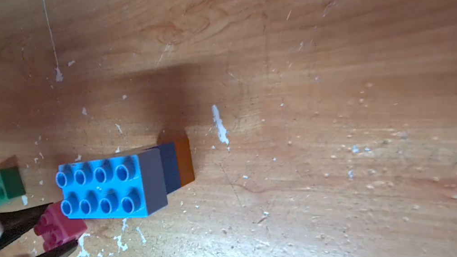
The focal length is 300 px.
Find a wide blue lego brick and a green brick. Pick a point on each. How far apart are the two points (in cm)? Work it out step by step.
Wide blue lego brick: pixel (117, 186), depth: about 16.7 cm
Green brick: pixel (2, 186), depth: about 31.9 cm
Difference in the image plane: about 17.4 cm
Depth difference = 31.9 - 16.7 = 15.2 cm
Distance = sqrt(difference in the image plane^2 + depth difference^2) = sqrt(17.4^2 + 15.2^2) = 23.1 cm
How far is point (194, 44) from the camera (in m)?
0.224
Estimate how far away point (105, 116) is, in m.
0.270
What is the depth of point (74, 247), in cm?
27.5
